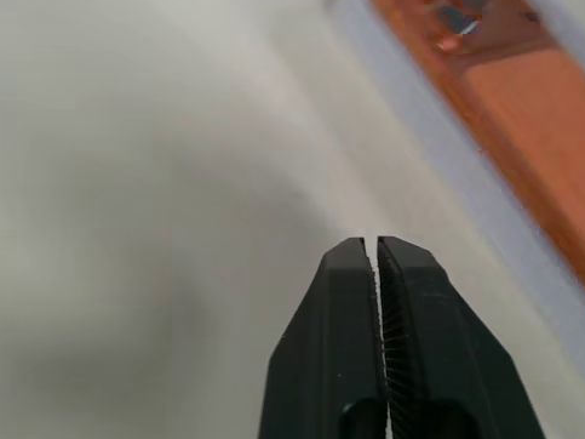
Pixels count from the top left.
**Compared with the point at <505, 363>, is the point at <354, 184> farther from the camera? (Y/N)**
Y

**How far does the point at <436, 1> lie from the point of view of this shot? I need it in mm.**
170 millimeters

**Camera-to-point at <452, 224> range? I need it in mm.**
166 millimeters

**From where this photo was taken, how far away is the point at <361, 169>? I need it in mm.**
168 millimeters

**Taking 220 millimeters as the threshold, is the point at <502, 301> beyond it from the camera? (Y/N)**
N

**Find the depth of the point at <537, 53>. I need it in mm.**
171 millimeters

